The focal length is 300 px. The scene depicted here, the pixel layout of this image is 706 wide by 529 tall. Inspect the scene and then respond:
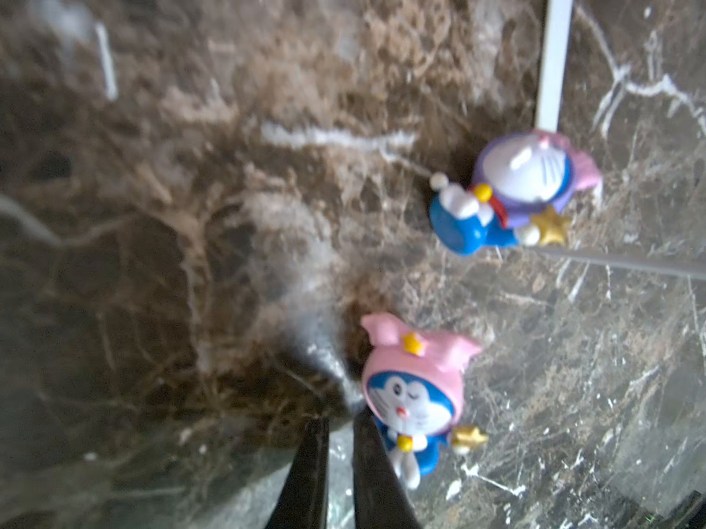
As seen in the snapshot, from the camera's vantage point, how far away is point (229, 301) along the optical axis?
7.7cm

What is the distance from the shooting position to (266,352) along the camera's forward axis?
8.4cm

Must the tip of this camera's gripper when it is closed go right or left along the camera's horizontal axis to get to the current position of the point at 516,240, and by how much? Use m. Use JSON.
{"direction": "right", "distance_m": 0.052}

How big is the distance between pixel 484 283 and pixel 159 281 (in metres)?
0.113

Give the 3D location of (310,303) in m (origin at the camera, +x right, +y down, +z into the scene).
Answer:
(-0.013, 0.011, 0.088)

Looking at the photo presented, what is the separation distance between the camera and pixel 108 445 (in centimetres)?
6.9

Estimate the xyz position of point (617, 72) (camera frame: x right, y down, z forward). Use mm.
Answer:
(119, -81, 139)

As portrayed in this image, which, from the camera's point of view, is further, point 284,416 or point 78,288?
point 284,416

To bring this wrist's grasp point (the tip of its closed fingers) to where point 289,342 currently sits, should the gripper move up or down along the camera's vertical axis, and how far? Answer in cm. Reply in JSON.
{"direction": "up", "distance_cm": 2.9}

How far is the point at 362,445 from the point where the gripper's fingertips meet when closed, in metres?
0.018

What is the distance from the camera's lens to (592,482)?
0.698 feet

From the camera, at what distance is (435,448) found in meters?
0.095

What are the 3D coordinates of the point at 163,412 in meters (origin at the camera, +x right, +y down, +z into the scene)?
(-0.049, 0.035, 0.073)

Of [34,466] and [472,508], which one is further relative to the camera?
[472,508]

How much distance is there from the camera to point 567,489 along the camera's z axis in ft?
0.641

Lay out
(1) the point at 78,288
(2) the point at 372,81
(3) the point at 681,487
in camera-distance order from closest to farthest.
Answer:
1. (1) the point at 78,288
2. (2) the point at 372,81
3. (3) the point at 681,487

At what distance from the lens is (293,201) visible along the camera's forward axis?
0.264 feet

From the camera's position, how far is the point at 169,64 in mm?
62

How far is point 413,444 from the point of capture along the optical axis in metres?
0.090

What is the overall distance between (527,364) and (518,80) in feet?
0.385

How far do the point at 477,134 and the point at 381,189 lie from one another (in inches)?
1.71

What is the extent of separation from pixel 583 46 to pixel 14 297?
0.649 ft

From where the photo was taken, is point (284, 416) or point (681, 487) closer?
point (284, 416)

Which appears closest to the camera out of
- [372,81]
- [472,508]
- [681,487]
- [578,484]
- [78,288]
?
[78,288]

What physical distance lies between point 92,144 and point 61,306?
1.30 inches

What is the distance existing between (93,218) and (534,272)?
0.513 feet

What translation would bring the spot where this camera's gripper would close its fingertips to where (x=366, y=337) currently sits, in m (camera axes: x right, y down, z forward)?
(0.008, -0.027, 0.004)
